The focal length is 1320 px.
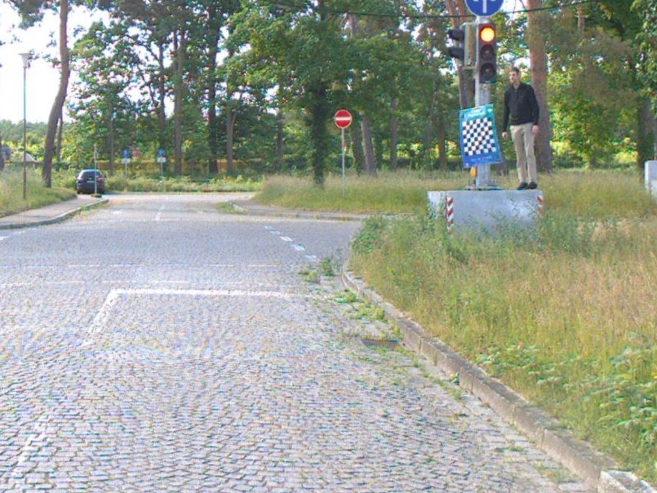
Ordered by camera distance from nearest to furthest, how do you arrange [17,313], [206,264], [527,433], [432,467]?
[432,467] → [527,433] → [17,313] → [206,264]

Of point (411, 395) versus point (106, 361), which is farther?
point (106, 361)

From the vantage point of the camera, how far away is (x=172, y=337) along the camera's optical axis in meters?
11.8

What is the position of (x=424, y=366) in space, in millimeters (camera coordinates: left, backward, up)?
(-802, -11362, -963)

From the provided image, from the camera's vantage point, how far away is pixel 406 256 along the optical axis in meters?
16.6

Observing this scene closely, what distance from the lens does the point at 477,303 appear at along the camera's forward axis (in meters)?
11.6

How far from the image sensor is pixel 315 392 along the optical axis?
9.38 meters

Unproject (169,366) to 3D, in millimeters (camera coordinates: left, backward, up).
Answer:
(1226, -10122, -881)

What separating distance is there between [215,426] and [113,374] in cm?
203

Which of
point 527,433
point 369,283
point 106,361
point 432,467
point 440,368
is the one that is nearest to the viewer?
point 432,467

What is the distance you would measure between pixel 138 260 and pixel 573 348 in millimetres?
12771

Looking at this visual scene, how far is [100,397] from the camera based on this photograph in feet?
28.7

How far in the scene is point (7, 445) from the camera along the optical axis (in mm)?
7233

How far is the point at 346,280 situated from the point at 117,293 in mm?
3851

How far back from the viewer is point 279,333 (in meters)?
12.7

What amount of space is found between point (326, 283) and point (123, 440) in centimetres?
1097

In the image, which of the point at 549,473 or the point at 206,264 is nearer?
the point at 549,473

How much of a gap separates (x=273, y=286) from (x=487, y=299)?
6024 mm

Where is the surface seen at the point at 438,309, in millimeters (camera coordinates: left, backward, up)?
(-1068, -13089, -584)

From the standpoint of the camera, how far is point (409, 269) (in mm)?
15808

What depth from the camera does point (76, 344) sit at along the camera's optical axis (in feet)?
37.1

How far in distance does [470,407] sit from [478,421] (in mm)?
581

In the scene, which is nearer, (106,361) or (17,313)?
(106,361)
